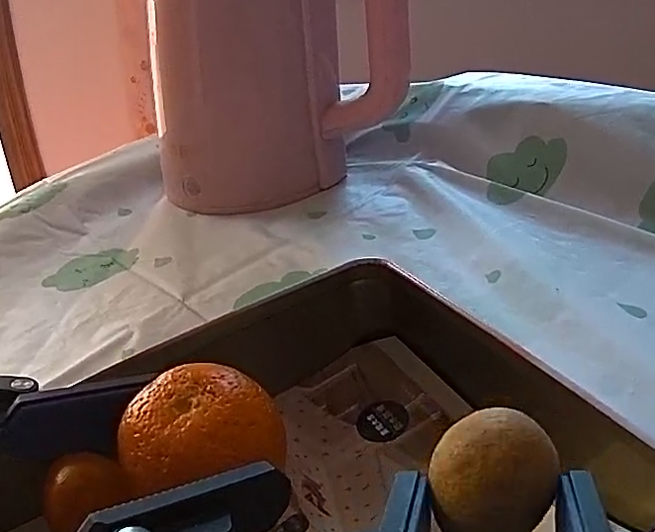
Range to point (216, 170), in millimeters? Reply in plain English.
Point (216, 170) has a depth from the camera of 396 millimeters.

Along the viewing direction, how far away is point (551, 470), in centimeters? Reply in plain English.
Measured from the camera, point (551, 470) is 10.3 centimeters away.

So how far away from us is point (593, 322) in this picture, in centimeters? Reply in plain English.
From the lens, point (593, 322) is about 23.4 centimeters away.

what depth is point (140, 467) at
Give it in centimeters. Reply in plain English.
The camera is separated from point (140, 467) by 14.4 centimeters.

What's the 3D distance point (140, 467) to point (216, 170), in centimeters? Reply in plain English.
Between point (140, 467) and point (216, 170), the distance is 27.7 centimeters.

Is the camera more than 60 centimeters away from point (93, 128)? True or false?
true

